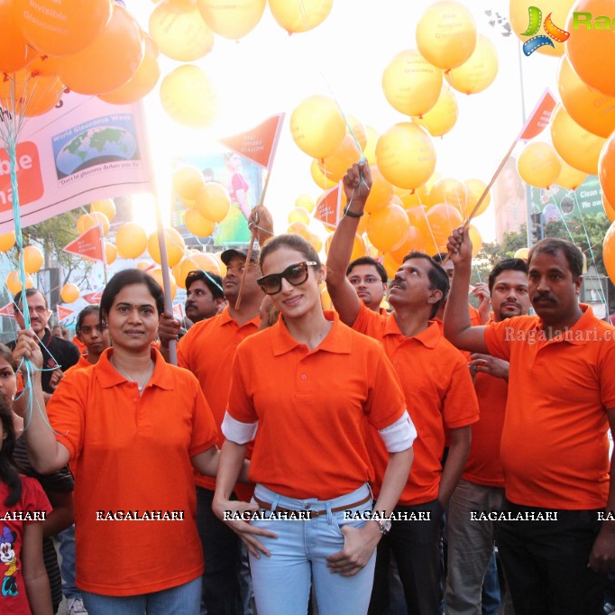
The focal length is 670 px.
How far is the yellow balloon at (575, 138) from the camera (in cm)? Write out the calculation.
Endpoints: (558, 105), (597, 174)
True size ≈ 40.3 cm
Size in the image = sqrt((597 - 558)^2 + (174 - 105)^2) = 79 px
Distance = focal length * true size / size in the image = 670 * 40.3 / 79 = 341.8 cm
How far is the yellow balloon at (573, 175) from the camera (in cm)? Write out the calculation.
Endpoints: (561, 162), (587, 176)
True size ≈ 25.9 cm
Size in the image = sqrt((587 - 561)^2 + (176 - 162)^2) = 30 px
Distance = focal length * true size / size in the image = 670 * 25.9 / 30 = 578.4 cm
